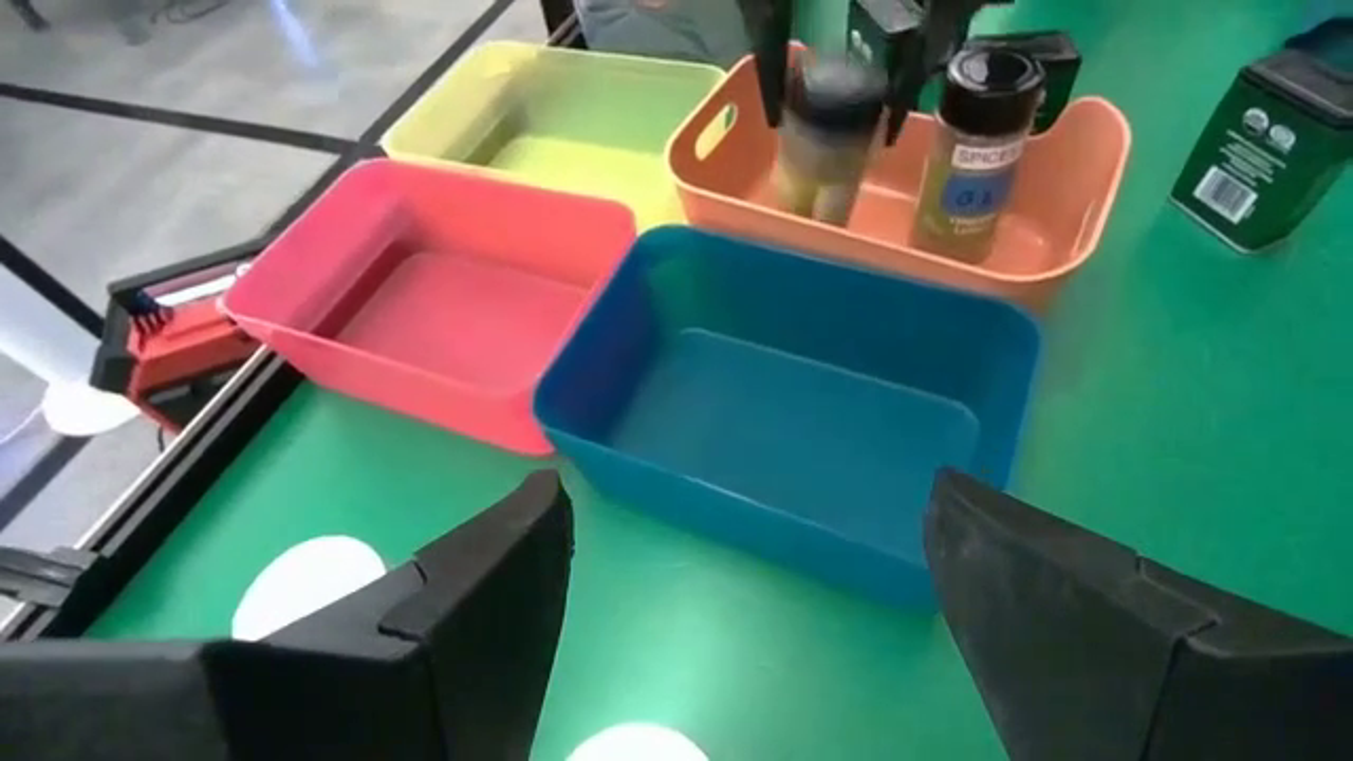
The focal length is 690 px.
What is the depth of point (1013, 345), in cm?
29.0
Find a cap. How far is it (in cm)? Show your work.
Pixel: (994, 77)
Edges: (946, 82), (1039, 102)
Size in pixels = √((1039 - 946)² + (102 - 82)²) = 95 px
Physical size ≈ 4.2 cm
Depth = focal length × physical size / size in pixels = 690 × 4.2 / 95 = 30.5 cm
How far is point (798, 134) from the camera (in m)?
0.308
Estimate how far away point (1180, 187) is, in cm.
40.1
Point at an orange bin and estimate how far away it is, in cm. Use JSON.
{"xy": [721, 149], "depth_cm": 39.9}
